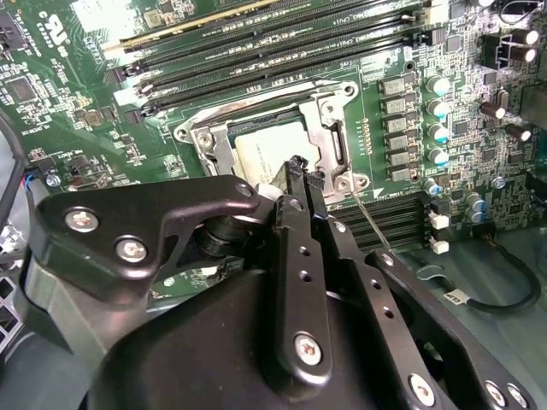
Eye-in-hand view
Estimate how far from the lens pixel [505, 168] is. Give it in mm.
201
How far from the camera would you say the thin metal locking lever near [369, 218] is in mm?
190
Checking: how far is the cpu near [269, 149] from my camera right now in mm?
186
